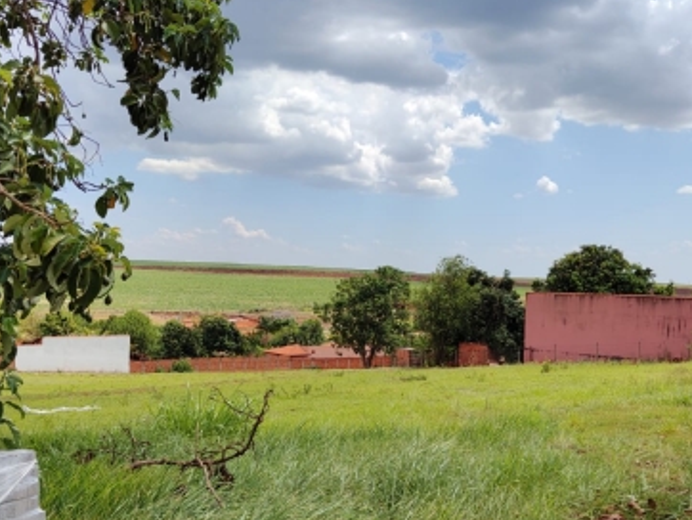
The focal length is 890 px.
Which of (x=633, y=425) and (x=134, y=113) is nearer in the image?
(x=134, y=113)

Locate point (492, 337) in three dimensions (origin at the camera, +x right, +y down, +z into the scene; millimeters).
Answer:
(7561, 4047, 46252)

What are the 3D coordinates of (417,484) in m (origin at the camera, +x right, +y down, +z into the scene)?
(0.48, 1.50, 5.89)

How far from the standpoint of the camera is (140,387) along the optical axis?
24323mm

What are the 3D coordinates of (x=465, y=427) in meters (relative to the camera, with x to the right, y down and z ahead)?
(1.22, 1.72, 9.07)

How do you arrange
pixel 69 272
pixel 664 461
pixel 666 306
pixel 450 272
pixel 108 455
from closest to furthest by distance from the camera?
pixel 69 272 → pixel 108 455 → pixel 664 461 → pixel 666 306 → pixel 450 272

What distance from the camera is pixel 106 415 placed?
12959 millimetres

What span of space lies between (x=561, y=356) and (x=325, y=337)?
81.4ft

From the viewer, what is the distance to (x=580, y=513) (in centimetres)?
600

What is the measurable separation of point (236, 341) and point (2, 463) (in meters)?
51.5

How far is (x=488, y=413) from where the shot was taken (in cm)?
1099

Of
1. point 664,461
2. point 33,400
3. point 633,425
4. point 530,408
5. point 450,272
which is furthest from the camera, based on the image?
point 450,272

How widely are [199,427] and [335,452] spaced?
1313 mm

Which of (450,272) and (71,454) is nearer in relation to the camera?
(71,454)

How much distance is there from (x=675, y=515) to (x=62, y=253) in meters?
4.73

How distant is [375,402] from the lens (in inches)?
589

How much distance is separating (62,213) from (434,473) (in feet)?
11.0

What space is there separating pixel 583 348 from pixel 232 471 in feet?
108

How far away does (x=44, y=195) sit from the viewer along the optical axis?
158 inches

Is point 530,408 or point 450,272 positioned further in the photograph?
point 450,272

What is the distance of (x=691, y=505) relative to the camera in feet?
20.8

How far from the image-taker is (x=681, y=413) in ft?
33.8

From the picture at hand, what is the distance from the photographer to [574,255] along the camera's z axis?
47.6 m
